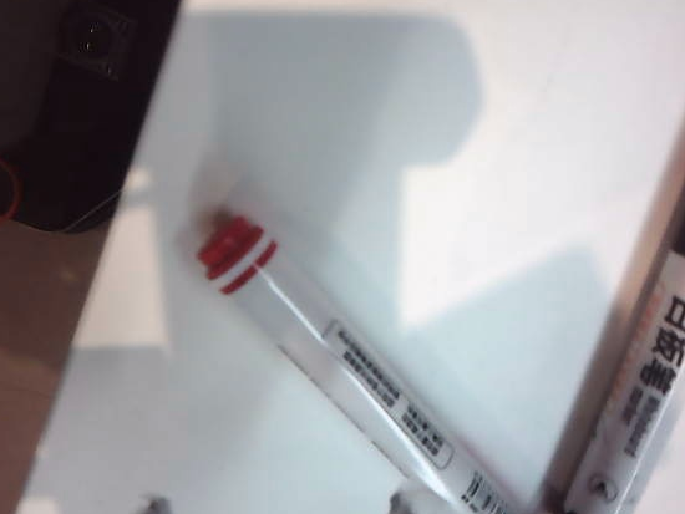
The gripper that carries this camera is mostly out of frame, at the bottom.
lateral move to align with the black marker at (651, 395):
Right 8.3 centimetres
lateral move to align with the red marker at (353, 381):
Right 1.2 centimetres
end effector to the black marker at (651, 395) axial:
3.9 centimetres
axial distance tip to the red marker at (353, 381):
3.3 centimetres
